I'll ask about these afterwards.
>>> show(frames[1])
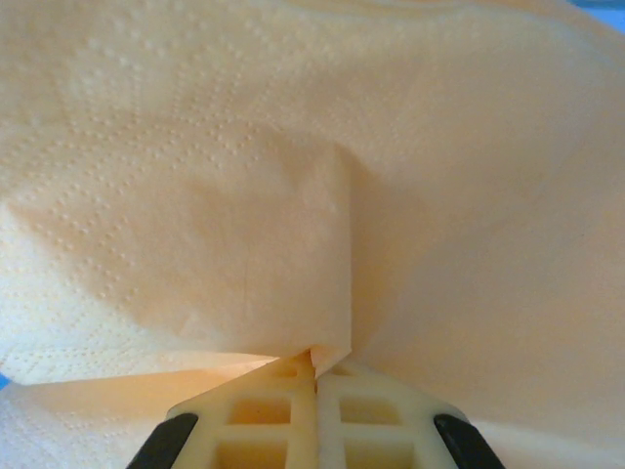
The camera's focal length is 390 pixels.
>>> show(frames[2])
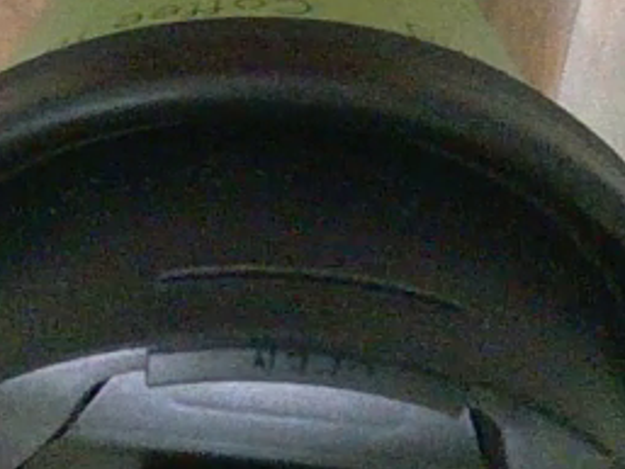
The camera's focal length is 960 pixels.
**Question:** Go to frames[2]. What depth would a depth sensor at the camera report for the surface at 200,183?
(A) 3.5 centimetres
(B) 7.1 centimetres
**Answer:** B

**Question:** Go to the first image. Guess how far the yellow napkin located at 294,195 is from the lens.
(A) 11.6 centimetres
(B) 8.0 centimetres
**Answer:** B

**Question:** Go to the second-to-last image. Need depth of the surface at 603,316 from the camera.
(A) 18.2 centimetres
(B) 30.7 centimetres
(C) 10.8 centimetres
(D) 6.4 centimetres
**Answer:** C

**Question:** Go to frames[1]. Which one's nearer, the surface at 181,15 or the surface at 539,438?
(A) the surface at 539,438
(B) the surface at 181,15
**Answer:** B

